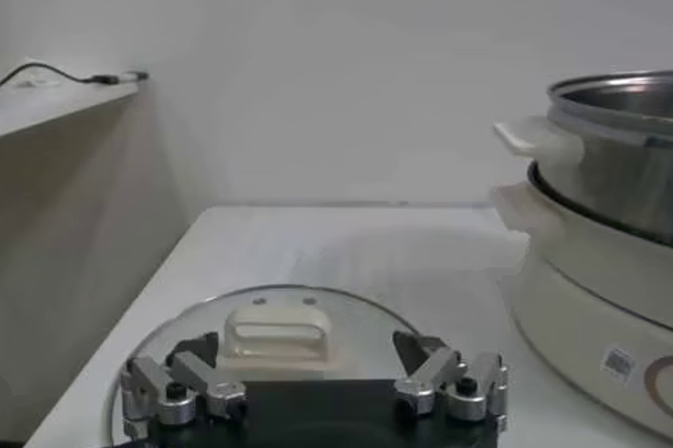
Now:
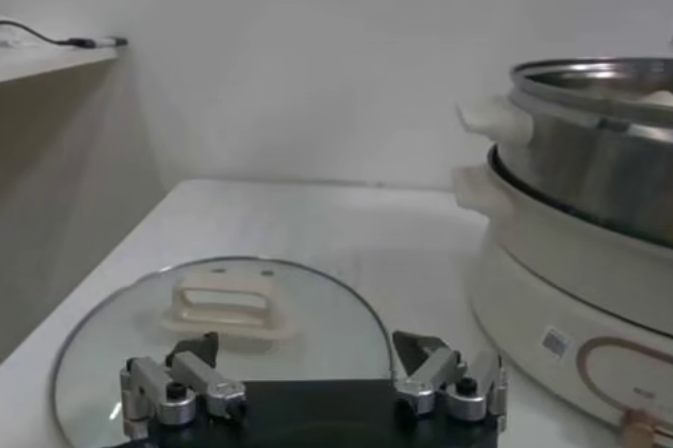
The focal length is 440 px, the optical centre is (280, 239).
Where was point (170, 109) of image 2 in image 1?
[192, 139]
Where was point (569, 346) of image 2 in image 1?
[636, 365]
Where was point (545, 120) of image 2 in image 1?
[592, 140]
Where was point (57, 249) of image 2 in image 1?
[80, 281]
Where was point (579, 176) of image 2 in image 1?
[637, 195]
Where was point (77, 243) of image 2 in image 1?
[100, 275]
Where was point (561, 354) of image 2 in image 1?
[627, 374]
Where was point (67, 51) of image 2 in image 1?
[91, 88]
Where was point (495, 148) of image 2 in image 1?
[535, 165]
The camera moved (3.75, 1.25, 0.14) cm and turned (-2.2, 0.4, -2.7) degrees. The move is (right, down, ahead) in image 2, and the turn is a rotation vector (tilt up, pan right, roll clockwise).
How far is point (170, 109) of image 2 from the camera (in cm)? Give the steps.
Match in image 1: (192, 139)
Lens distortion: small
Without the rotation = (192, 139) rotated by (2.2, -0.4, 2.7) degrees = (193, 117)
Shift in x = 193 - 170 = 23 px
Pixels from centre = 193 - 280 = -87 px
Depth = (focal length * move right - pixels from centre * move ahead) / shift = (440 * 3.75 - (-87) * 0.14) / 23 = (1650 - (-12.18)) / 23 = 1662.18 / 23 = 72.3 cm
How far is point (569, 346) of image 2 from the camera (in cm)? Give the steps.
Match in image 1: (636, 365)
Lens distortion: small
Without the rotation = (636, 365) rotated by (2.2, -0.4, 2.7) degrees = (621, 362)
Shift in x = 621 - 569 = 52 px
Pixels from centre = 621 - 280 = 341 px
Depth = (focal length * move right - pixels from centre * move ahead) / shift = (440 * 3.75 - 341 * 0.14) / 52 = (1650 - 47.74) / 52 = 1602.26 / 52 = 30.8 cm
